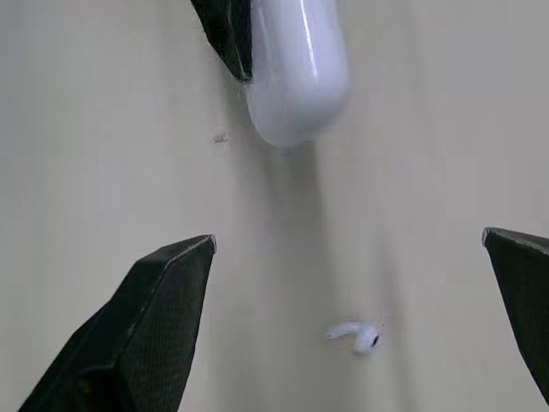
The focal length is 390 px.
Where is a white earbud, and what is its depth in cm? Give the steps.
Location: (366, 334)
Edges: (339, 326), (377, 344)
Size in the image = √((377 - 339)² + (344 - 326)²) = 42 px
Physical size ≈ 2.6 cm
Depth = focal length × physical size / size in the image = 390 × 2.6 / 42 = 24.1 cm
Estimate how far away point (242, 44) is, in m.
0.126
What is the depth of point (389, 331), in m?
0.232
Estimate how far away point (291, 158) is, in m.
0.231
